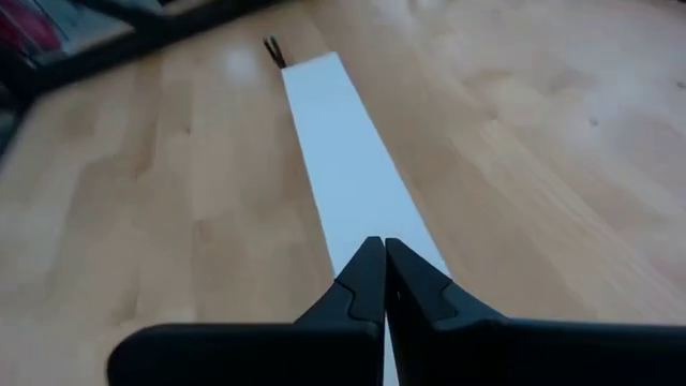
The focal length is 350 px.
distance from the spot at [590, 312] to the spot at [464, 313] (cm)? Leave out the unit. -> 14.2
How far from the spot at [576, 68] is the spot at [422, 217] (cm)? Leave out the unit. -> 18.3
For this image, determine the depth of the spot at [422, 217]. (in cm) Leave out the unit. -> 22.7
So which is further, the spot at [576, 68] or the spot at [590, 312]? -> spot at [576, 68]
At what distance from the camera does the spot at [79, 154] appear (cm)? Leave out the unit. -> 40.9
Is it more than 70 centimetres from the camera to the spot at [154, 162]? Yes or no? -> No
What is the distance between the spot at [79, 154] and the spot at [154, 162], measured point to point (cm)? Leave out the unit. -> 11.2
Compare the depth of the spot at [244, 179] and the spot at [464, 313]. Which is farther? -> spot at [244, 179]
